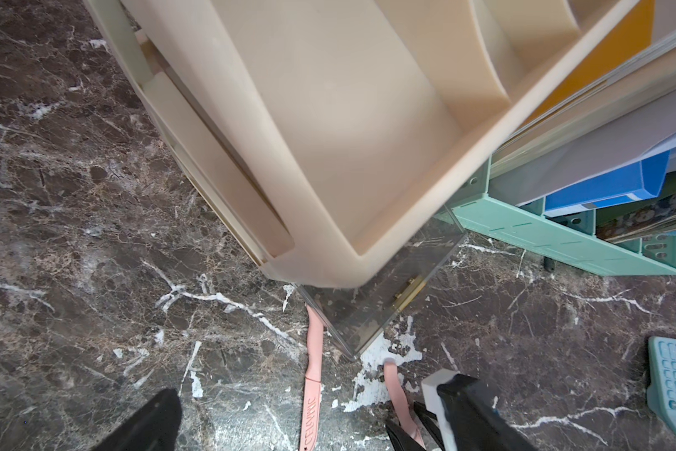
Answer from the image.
Robot self-check: advance 20 centimeters in gripper direction; still short of the pink knife near column 308, row 437?
no
Give the two-axis move, ignoring depth, that centers the gripper on the pink knife near column 308, row 437. Answer in cm.
left: 0.7, then down: 23.7
